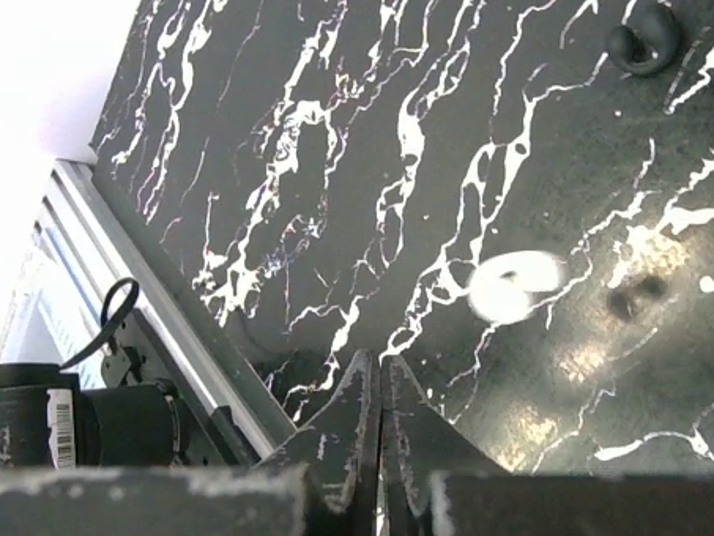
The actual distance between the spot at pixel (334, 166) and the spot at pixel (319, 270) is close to 59 millimeters.
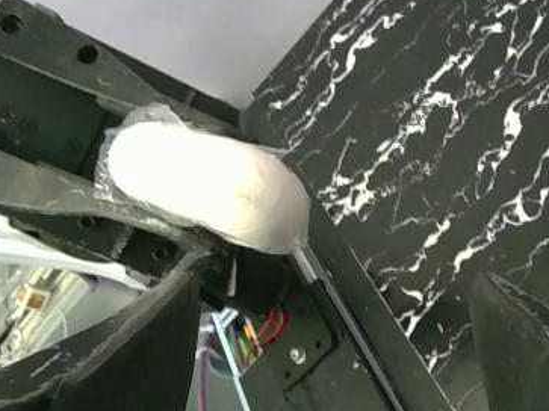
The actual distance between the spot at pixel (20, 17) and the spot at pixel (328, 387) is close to 370 millimeters.
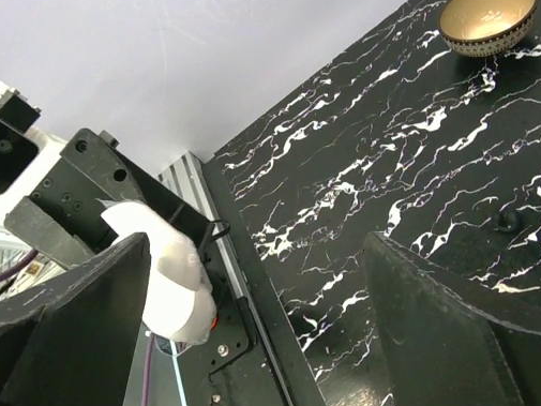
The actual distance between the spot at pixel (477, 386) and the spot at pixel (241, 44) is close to 677 millimeters.
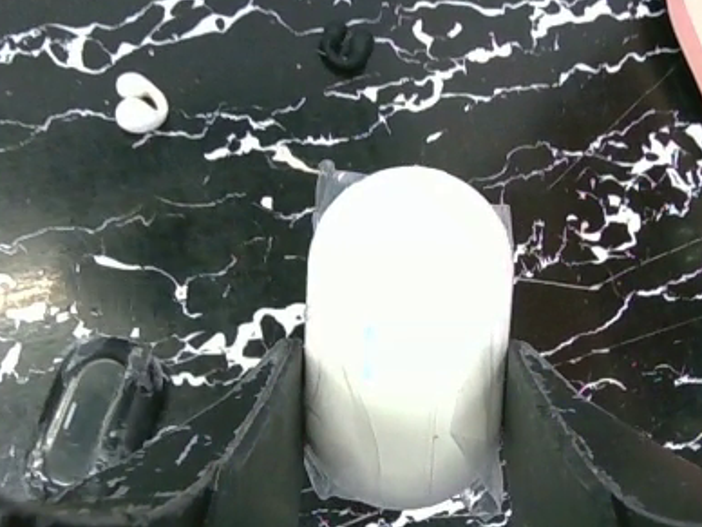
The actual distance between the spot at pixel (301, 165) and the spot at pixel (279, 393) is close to 243 millimeters.
